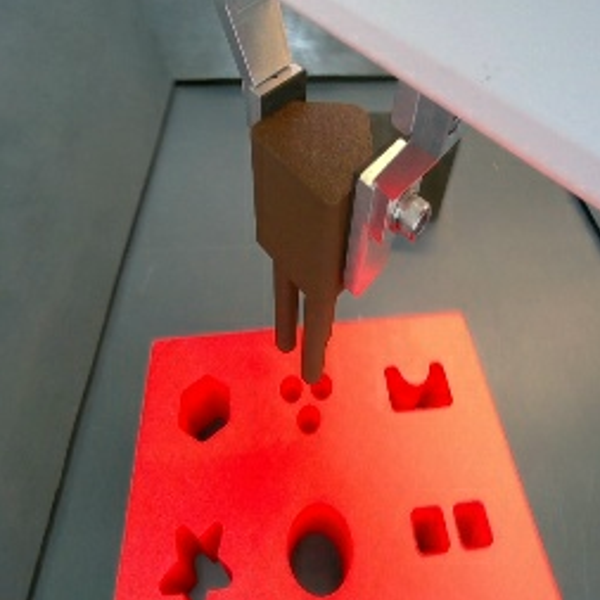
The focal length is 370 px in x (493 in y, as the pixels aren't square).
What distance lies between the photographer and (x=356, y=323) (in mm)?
275

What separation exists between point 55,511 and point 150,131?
0.332m

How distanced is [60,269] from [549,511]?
40.2 cm

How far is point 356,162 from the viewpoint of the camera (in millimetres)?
119

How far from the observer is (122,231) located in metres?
0.372

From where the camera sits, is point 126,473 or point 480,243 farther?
point 480,243

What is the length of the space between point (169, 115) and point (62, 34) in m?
0.137

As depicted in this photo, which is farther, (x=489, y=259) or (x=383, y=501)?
(x=489, y=259)

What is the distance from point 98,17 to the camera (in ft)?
1.439

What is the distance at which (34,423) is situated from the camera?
25.8 cm

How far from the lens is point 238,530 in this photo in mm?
206

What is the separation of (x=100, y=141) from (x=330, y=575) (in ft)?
1.233

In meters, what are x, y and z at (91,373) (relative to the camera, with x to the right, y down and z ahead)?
(-0.176, 0.046, 0.308)

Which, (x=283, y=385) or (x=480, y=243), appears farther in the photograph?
(x=480, y=243)

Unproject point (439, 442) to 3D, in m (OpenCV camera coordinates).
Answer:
(0.087, 0.067, 0.232)

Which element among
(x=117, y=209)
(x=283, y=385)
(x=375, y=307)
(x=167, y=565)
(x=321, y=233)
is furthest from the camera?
(x=117, y=209)

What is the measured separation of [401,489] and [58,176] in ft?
1.139

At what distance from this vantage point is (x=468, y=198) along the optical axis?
16.61 inches

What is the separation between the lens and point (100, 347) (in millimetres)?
320

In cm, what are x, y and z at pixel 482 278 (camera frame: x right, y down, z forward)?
(17.9, -1.6, 36.4)

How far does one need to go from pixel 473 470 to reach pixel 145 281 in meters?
0.301

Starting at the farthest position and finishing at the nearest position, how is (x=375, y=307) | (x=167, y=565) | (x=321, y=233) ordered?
(x=375, y=307), (x=167, y=565), (x=321, y=233)

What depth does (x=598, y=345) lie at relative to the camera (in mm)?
328
